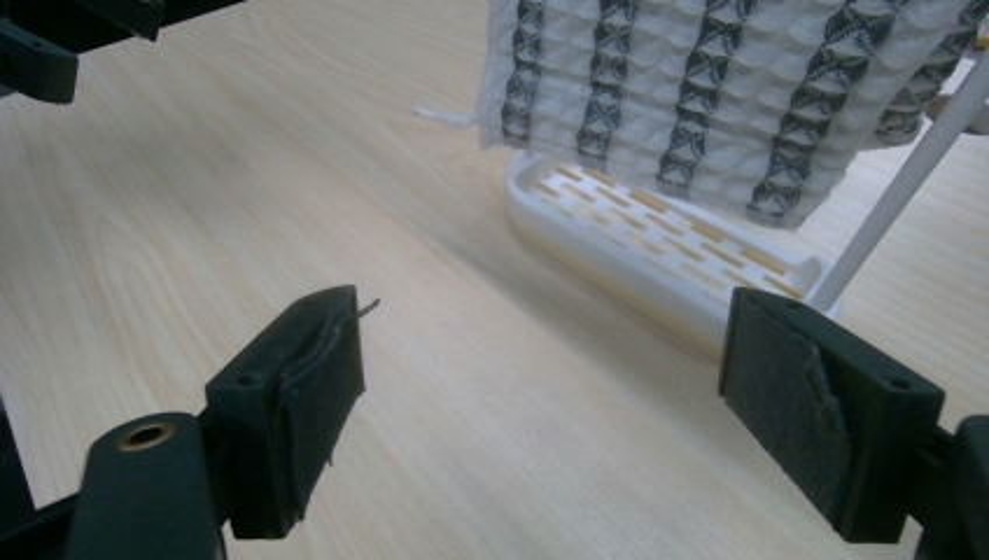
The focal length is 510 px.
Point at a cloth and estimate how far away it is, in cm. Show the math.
Pixel: (721, 80)
Edges: (477, 114), (922, 114)
Span in the image = 922 - 477 = 445 px
Real span ≈ 15.0 cm
Distance = focal length * real span / span in the image = 510 * 15.0 / 445 = 17.2 cm
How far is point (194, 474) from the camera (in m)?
0.06
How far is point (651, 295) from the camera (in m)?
0.22
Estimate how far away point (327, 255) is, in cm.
26.7
